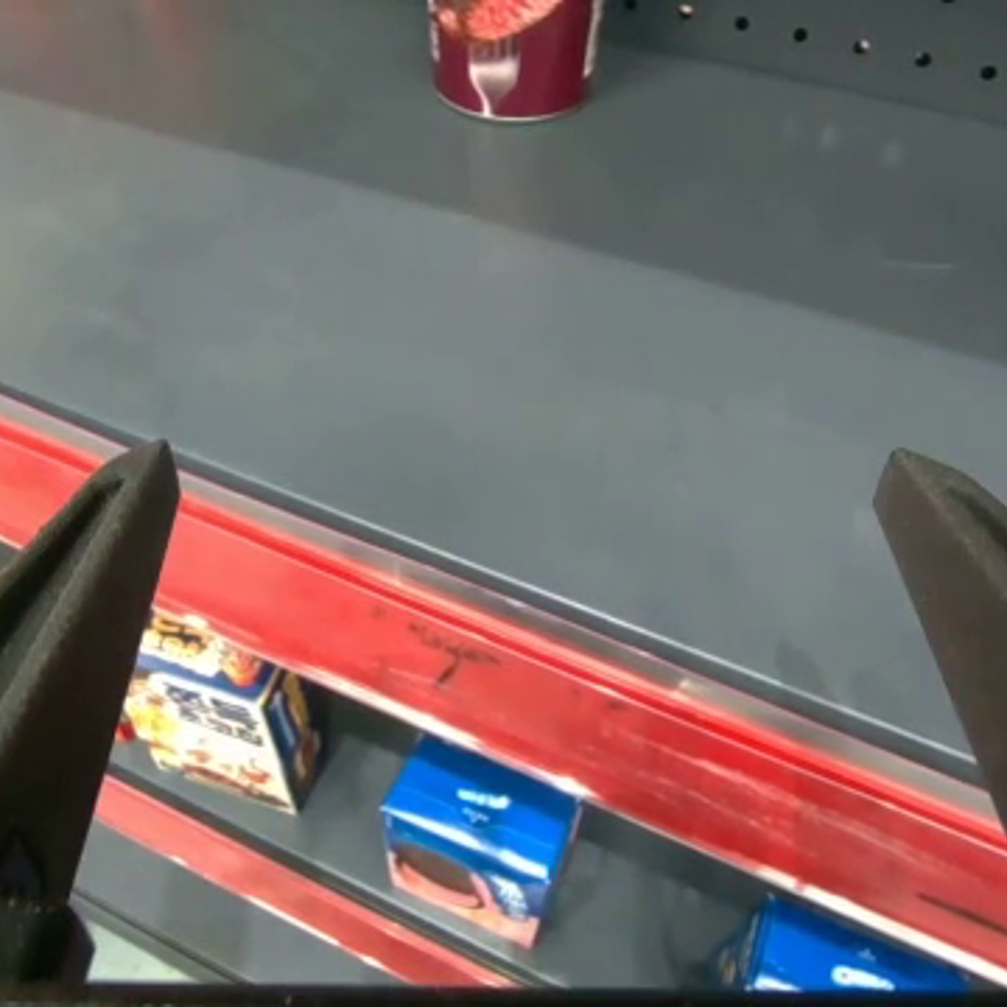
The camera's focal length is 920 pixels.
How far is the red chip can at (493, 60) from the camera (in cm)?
38.5
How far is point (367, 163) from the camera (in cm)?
37.2
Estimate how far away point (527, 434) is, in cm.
28.4
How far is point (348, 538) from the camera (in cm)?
26.0
